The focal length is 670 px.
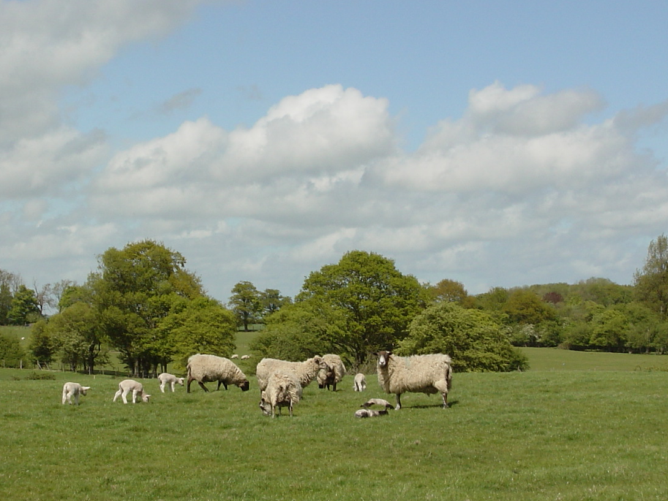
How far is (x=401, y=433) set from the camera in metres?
20.1

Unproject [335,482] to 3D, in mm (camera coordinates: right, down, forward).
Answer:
(39, 5298, 15397)

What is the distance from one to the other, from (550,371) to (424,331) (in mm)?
16981

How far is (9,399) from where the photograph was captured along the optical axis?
2732 cm

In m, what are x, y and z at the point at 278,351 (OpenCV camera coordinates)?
(-5.00, 9.15, 60.75)

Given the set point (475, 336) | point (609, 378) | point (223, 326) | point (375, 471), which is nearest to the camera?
point (375, 471)

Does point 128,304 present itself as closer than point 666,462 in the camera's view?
No

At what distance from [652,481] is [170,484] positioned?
1067 cm

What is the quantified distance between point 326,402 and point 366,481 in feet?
37.0

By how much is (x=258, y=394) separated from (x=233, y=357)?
156ft

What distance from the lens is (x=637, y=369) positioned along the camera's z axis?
195 ft

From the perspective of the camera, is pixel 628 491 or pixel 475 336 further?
pixel 475 336

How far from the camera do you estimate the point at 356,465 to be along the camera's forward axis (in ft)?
55.3

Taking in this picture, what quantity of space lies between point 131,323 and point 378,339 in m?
27.1

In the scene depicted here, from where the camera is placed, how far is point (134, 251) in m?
78.2

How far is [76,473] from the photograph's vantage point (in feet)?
52.9

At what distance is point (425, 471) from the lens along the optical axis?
16659mm

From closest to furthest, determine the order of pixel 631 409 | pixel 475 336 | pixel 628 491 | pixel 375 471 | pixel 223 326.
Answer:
1. pixel 628 491
2. pixel 375 471
3. pixel 631 409
4. pixel 475 336
5. pixel 223 326

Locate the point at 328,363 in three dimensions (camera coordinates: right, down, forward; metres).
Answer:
(-0.26, 5.21, 30.90)

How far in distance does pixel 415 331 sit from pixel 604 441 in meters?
40.2

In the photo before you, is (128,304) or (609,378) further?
(128,304)

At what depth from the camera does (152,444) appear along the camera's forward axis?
62.2ft

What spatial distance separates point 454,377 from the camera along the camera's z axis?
3823 cm
